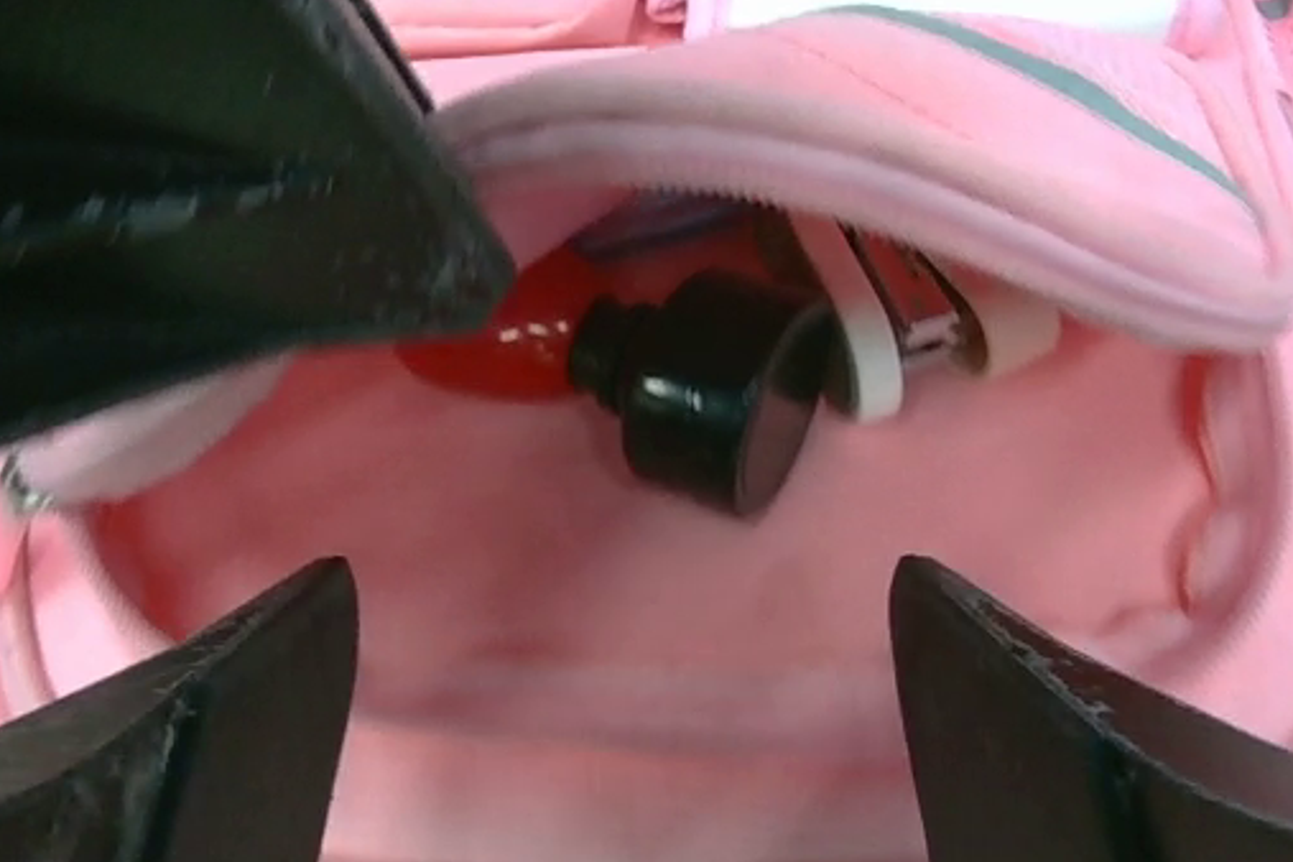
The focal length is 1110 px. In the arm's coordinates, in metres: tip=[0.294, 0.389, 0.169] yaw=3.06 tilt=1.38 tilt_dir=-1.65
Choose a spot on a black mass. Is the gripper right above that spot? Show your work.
Black mass: pixel (8, 121)
Spot straight below the gripper: (640, 690)
Gap right in the picture ≈ -0.044 m
Gap up in the picture ≈ 0.006 m
Picture right, in the arm's axes = (cos(yaw), sin(yaw)) = (cos(3.06), sin(3.06)) = (-0.997, 0.082)
Picture up, in the arm's axes = (-sin(yaw), cos(yaw)) = (-0.082, -0.997)
Move = gap right × picture right + gap up × picture up = -0.044 × (-0.997, 0.082) + 0.006 × (-0.082, -0.997) = (0.043, -0.010) m
Target = tip + move = (0.294, 0.389) + (0.043, -0.010) = (0.337, 0.379) m
Length of the move = √(0.043² + (-0.010)²) = 0.044 m
Lined up (within 0.02 m)? 0.044 ≥ 0.02, so no
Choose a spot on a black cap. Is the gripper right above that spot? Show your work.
Black cap: pixel (710, 388)
Spot straight below the gripper: (640, 690)
Gap right in the picture ≈ 0.013 m
Gap up in the picture ≈ 0.043 m
Picture right, in the arm's axes = (cos(yaw), sin(yaw)) = (cos(3.06), sin(3.06)) = (-0.997, 0.082)
Picture up, in the arm's axes = (-sin(yaw), cos(yaw)) = (-0.082, -0.997)
Move = gap right × picture right + gap up × picture up = 0.013 × (-0.997, 0.082) + 0.043 × (-0.082, -0.997) = (-0.016, -0.042) m
Target = tip + move = (0.294, 0.389) + (-0.016, -0.042) = (0.278, 0.347) m
Length of the move = √((-0.016)² + (-0.042)²) = 0.045 m
Lined up (within 0.02 m)? 0.045 ≥ 0.02, so no
